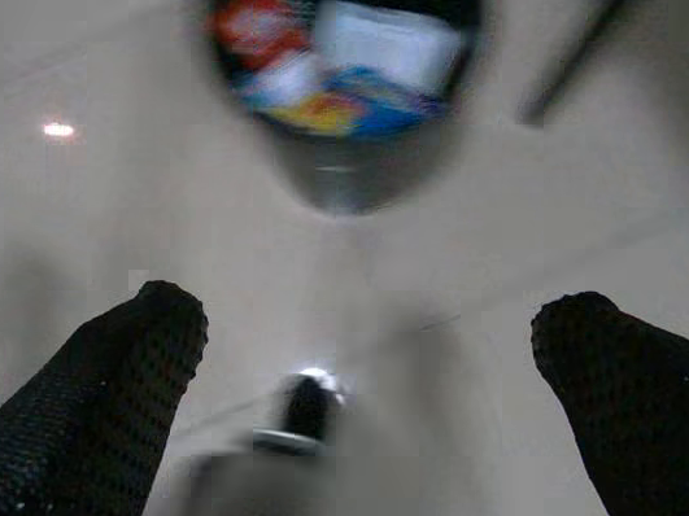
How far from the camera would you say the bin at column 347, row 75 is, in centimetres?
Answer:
It's 47.1 cm away.
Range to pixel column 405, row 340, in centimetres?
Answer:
It's 62.6 cm away.
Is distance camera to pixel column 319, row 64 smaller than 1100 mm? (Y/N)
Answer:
Y.
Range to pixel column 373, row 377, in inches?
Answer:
Depth: 24.2 in.
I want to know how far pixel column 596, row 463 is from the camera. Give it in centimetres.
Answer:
Maybe 8.3 cm.
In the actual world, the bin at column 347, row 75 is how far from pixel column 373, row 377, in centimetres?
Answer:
My estimate is 34.0 cm.
